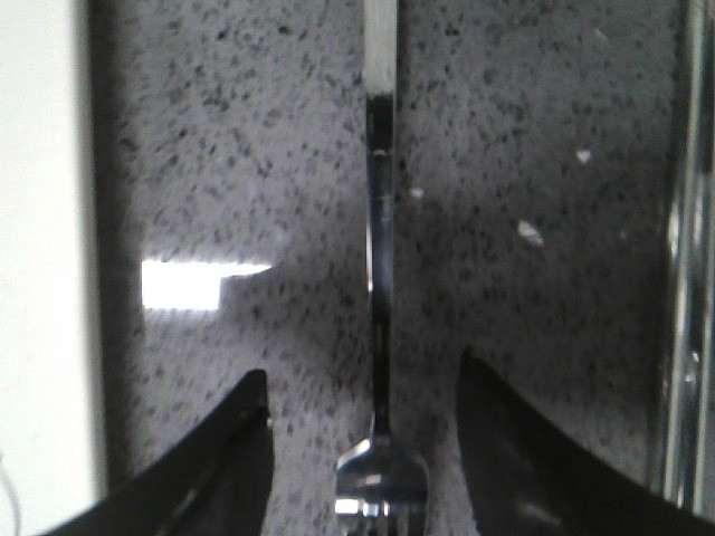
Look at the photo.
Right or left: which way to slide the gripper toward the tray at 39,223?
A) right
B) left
B)
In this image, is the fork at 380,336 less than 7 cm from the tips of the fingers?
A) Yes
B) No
A)
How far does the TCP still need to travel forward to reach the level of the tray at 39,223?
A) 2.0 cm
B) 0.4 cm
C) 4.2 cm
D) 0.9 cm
C)
